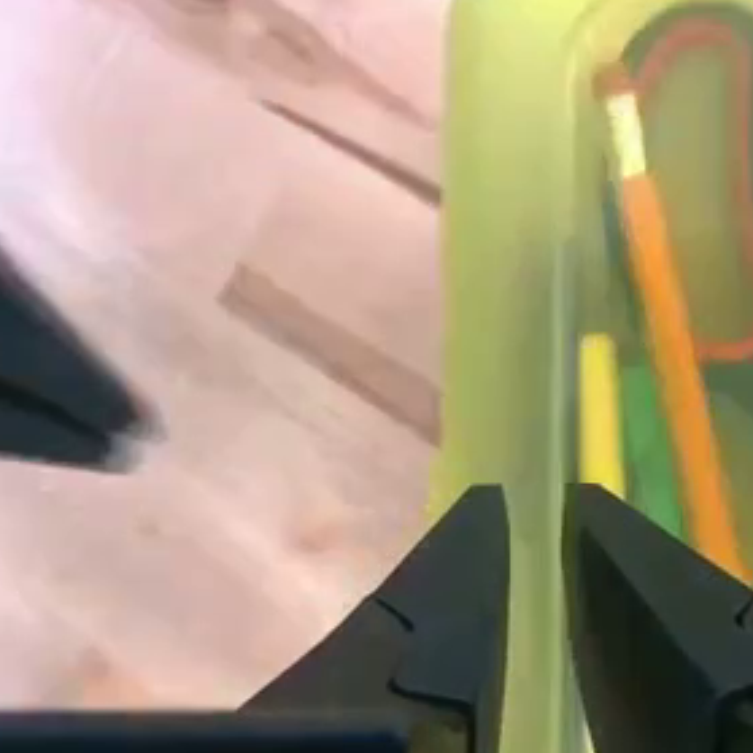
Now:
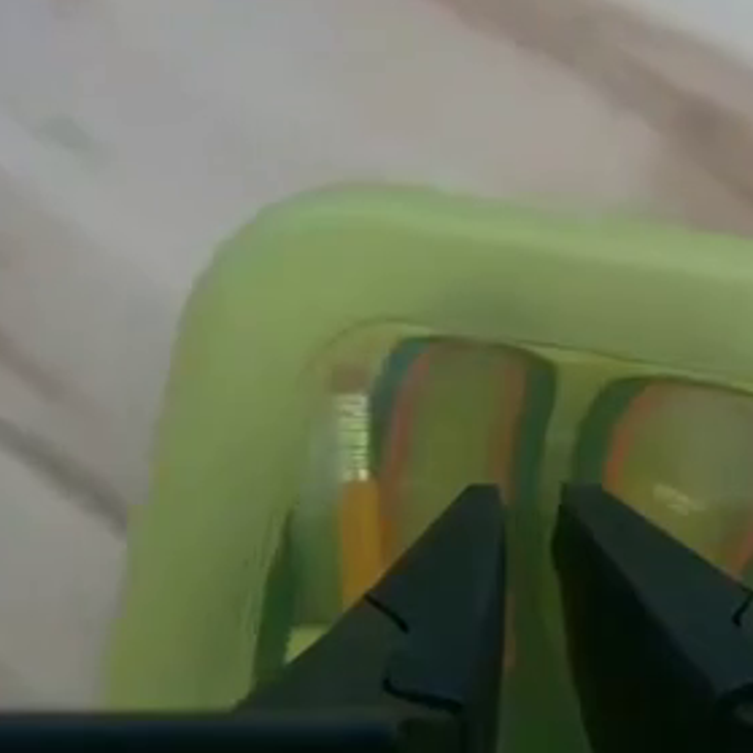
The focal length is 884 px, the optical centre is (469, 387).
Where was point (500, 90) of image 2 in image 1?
out of view
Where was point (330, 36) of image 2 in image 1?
out of view
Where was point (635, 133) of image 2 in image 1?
out of view
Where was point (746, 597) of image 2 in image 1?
on the gripper
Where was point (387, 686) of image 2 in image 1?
on the gripper
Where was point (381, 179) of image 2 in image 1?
out of view
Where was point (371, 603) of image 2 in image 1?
on the gripper
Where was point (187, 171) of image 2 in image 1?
out of view
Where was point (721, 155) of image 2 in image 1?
out of view
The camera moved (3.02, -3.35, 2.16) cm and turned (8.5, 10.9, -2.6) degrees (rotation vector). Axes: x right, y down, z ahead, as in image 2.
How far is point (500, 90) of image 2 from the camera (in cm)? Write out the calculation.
Match in image 1: out of view, so can't triangulate
Estimated depth: about 16.9 cm
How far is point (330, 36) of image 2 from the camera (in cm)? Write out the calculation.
Match in image 1: out of view, so can't triangulate
Estimated depth: about 17.2 cm
